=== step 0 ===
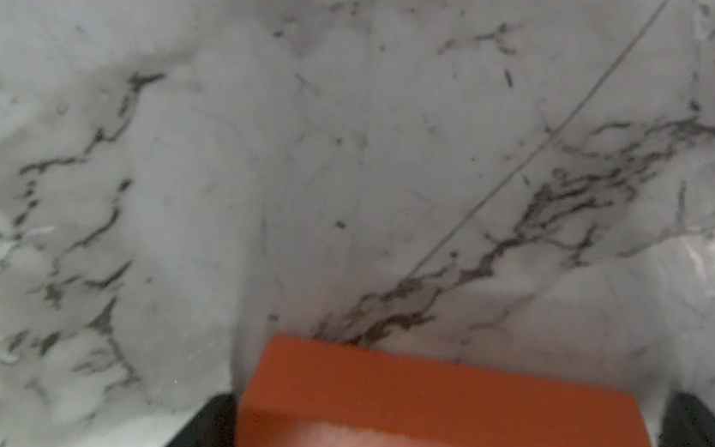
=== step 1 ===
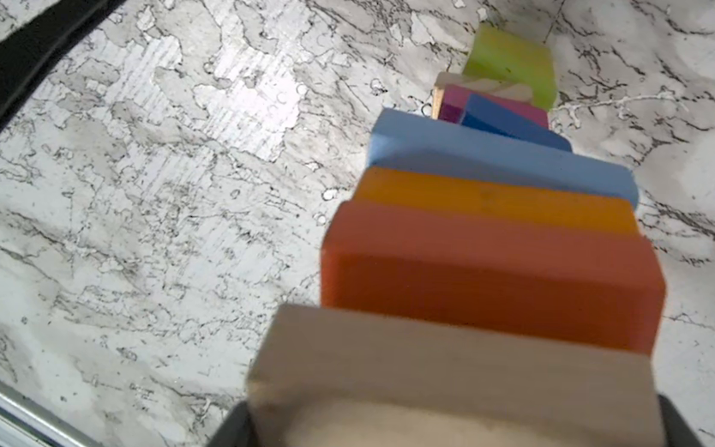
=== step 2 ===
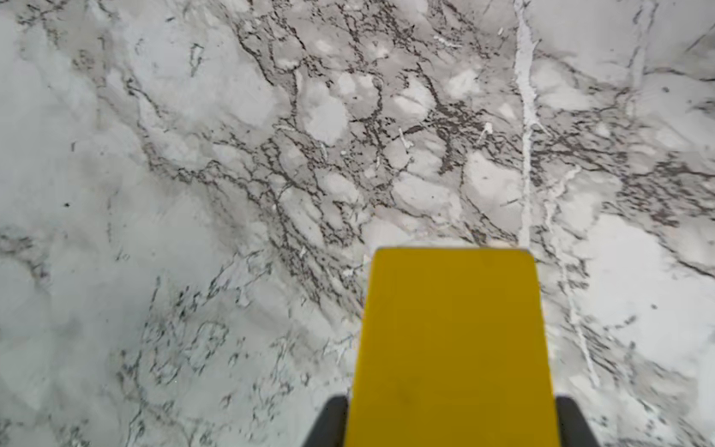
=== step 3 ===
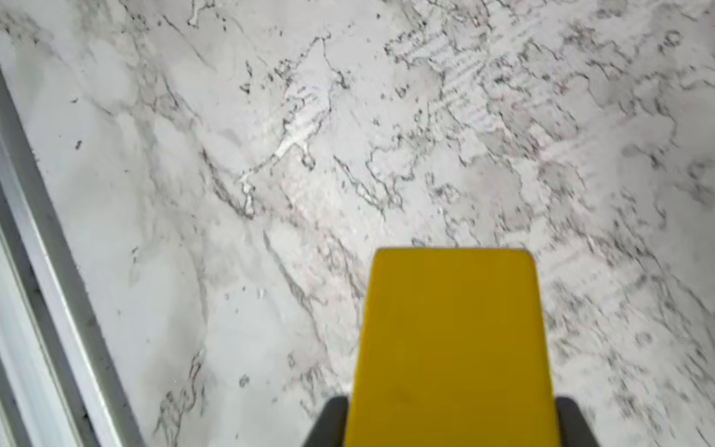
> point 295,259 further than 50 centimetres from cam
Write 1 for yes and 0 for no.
0
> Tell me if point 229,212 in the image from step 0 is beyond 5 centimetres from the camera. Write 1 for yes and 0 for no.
1
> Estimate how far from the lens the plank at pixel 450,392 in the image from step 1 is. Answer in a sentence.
The depth is 8.6 centimetres.
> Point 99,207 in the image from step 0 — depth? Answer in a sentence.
Its depth is about 9.8 centimetres.
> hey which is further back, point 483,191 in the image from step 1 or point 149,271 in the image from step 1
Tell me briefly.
Point 149,271 in the image from step 1, by depth.
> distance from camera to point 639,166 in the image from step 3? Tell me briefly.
Roughly 18.4 centimetres from the viewpoint.
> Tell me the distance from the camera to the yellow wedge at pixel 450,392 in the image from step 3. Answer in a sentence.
Its depth is about 9.2 centimetres.
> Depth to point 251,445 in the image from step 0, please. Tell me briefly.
9.2 centimetres.
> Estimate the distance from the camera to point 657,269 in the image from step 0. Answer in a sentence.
Its depth is about 8.5 centimetres.
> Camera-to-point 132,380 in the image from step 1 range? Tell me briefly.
About 35.3 centimetres.
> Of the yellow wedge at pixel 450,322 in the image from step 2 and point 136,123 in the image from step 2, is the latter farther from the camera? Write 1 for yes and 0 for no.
1
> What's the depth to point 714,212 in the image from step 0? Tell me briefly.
Somewhere near 8.0 centimetres.
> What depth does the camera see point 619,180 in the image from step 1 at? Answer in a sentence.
It's about 12.0 centimetres away.
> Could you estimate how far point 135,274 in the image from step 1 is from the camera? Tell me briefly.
Around 31.4 centimetres.
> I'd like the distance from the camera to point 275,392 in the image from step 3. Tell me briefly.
24.1 centimetres, roughly.
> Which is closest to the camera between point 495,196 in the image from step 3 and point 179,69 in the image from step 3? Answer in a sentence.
Point 495,196 in the image from step 3 is closest.
